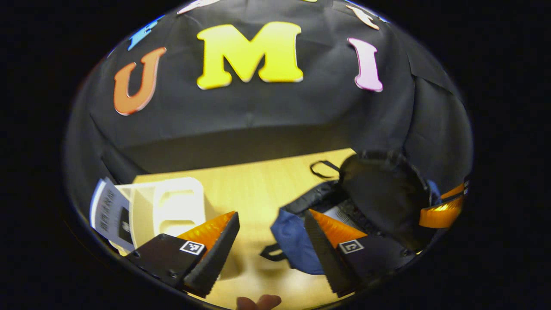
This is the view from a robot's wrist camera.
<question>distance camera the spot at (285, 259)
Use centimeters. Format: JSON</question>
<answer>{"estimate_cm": 23.2}</answer>
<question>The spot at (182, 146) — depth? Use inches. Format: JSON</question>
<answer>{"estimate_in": 16.8}</answer>
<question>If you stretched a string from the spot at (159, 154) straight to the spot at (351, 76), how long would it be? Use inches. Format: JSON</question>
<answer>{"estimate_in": 31.8}</answer>
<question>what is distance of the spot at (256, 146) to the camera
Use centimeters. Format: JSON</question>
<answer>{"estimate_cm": 50.7}</answer>
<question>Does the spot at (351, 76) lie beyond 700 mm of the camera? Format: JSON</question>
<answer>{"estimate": false}</answer>
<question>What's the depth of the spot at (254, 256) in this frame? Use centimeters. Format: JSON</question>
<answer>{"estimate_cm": 24.2}</answer>
